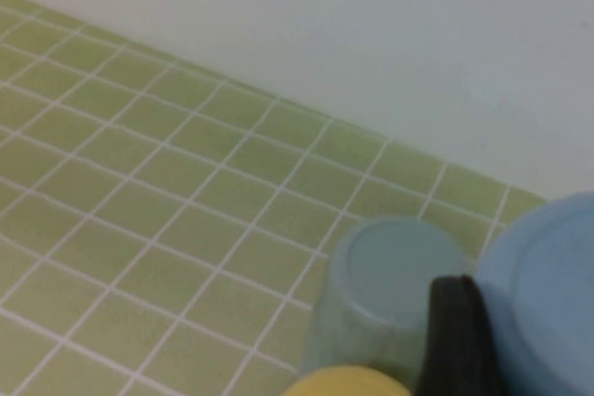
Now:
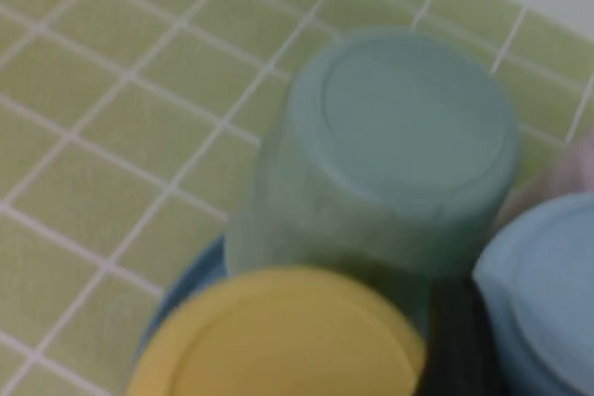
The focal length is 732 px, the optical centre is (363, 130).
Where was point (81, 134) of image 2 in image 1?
[188, 316]
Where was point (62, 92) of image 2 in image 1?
[171, 288]
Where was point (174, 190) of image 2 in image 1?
[256, 351]
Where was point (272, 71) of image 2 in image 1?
[320, 254]
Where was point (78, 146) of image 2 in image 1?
[185, 326]
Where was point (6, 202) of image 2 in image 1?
[139, 371]
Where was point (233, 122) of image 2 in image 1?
[294, 296]
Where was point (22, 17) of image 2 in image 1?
[139, 237]
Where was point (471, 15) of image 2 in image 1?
[467, 194]
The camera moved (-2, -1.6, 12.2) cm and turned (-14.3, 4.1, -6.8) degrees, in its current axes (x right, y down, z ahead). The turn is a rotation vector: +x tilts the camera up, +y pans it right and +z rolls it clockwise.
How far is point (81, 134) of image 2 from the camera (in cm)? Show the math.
Same point in image 1: (188, 316)
Lens distortion: small
Without the rotation = (188, 316) rotated by (14.3, -4.1, 6.8) degrees = (127, 107)
Disparity in x = 127 - 81 = 46 px
Pixels from centre = 127 - 363 = -236 px
Depth = (focal length · move right - pixels from centre · move ahead) / disparity = (732 · (-2) - (-236) · 12.2) / 46 = (-1464 - (-2879.2)) / 46 = 1415.2 / 46 = 30.8 cm
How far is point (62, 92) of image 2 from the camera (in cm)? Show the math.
Same point in image 1: (171, 288)
Lens distortion: small
Without the rotation = (171, 288) rotated by (14.3, -4.1, 6.8) degrees = (111, 78)
Disparity in x = 111 - 62 = 49 px
Pixels from centre = 111 - 363 = -252 px
Depth = (focal length · move right - pixels from centre · move ahead) / disparity = (732 · (-2) - (-252) · 12.2) / 49 = (-1464 - (-3074.4)) / 49 = 1610.4 / 49 = 32.9 cm
